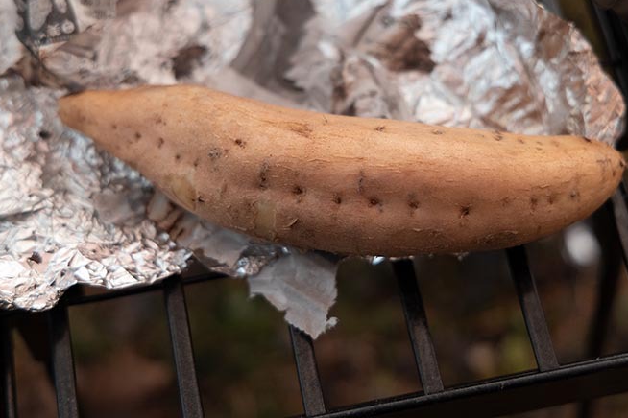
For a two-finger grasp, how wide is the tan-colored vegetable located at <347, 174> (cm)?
Best guess: 4.2 cm.
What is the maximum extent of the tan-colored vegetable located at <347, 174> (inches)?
6.9 in or so.
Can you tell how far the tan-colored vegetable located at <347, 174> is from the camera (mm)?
About 365 mm from the camera.
